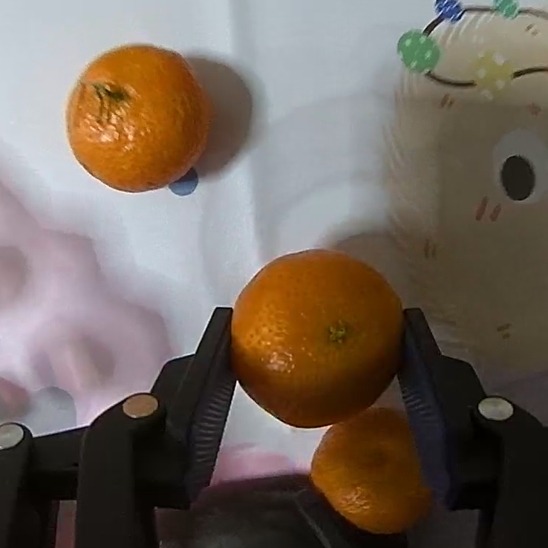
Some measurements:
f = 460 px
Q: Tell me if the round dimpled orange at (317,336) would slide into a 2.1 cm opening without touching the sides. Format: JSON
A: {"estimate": false}
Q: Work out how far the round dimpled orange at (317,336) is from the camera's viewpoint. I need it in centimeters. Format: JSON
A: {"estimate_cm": 9.8}
